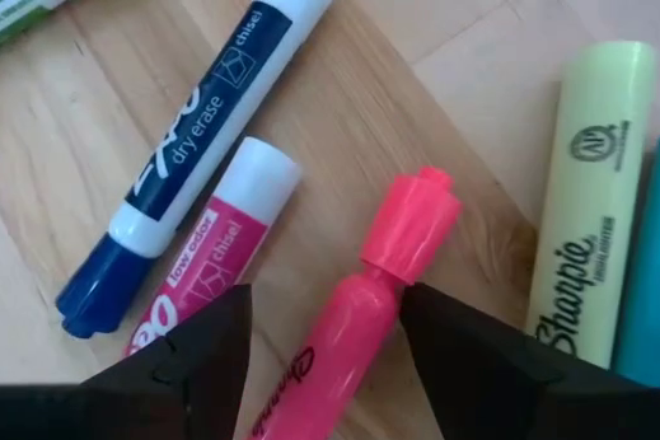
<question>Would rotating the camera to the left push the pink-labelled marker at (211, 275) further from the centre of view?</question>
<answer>no</answer>
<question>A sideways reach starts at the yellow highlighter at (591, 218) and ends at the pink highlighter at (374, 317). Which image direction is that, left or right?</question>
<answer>left</answer>
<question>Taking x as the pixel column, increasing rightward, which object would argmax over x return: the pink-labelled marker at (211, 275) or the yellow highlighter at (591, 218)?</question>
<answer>the yellow highlighter</answer>
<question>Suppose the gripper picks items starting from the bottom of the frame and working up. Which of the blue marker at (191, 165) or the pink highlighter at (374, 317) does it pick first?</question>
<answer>the pink highlighter</answer>
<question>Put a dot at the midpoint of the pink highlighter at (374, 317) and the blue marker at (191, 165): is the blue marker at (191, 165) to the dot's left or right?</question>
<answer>left</answer>
